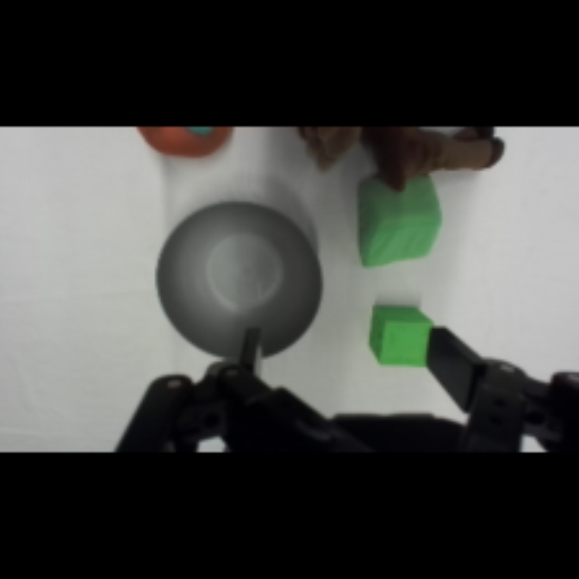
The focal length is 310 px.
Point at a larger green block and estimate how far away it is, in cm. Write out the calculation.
Position in the image: (404, 226)
Edges: (361, 224), (441, 220)
Size in the image = sqrt((441 - 361)**2 + (224 - 220)**2) = 80 px
Physical size ~ 8.1 cm
Distance = focal length * physical size / size in the image = 310 * 8.1 / 80 = 31.4 cm
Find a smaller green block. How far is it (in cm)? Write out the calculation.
Position in the image: (401, 337)
Edges: (401, 308), (401, 365)
Size in the image = 365 - 308 = 57 px
Physical size ~ 6.7 cm
Distance = focal length * physical size / size in the image = 310 * 6.7 / 57 = 36.4 cm
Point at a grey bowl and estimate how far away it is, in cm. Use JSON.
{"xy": [228, 270], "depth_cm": 38.3}
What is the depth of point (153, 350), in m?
0.42
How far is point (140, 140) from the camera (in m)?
0.34
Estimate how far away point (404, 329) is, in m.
0.35
